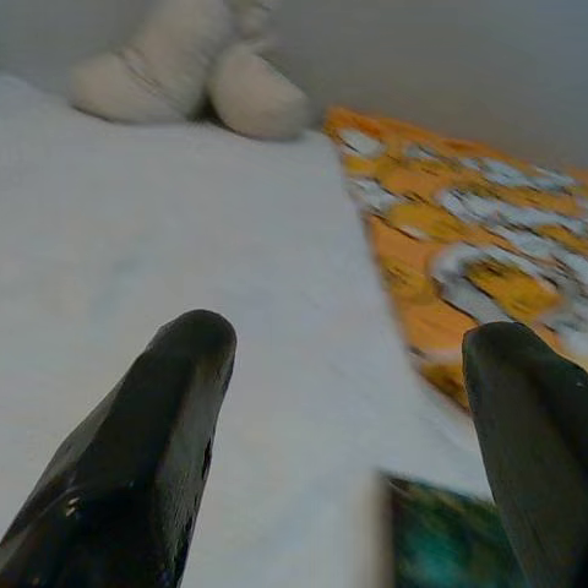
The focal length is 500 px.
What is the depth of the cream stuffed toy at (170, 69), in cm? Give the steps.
Actual size ≈ 37.0 cm
Edges: (74, 69), (275, 69)
Apparent size = 275 - 74 = 201 px
Depth = focal length × actual size / apparent size = 500 × 37.0 / 201 = 92.0 cm
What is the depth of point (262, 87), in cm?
90.8
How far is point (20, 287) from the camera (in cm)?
41.5
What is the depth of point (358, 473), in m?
0.311
